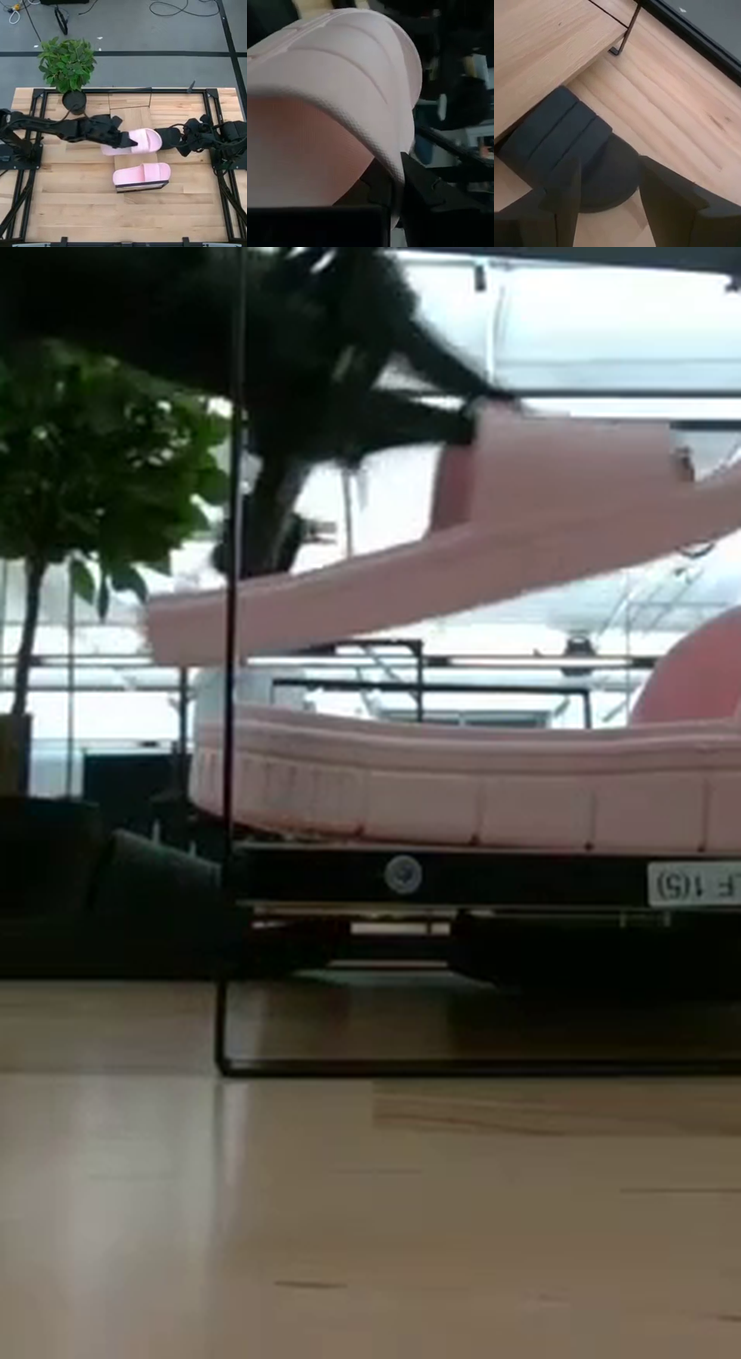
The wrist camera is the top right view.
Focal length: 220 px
What forward distance along the approach axis separates the fingertips from the black slide @ (x=558, y=143)?
a: 9 cm b: 18 cm
-> a
Sighting down the gripper, is the black slide @ (x=558, y=143) within 2 cm of that line?
a: No b: Yes
-> a
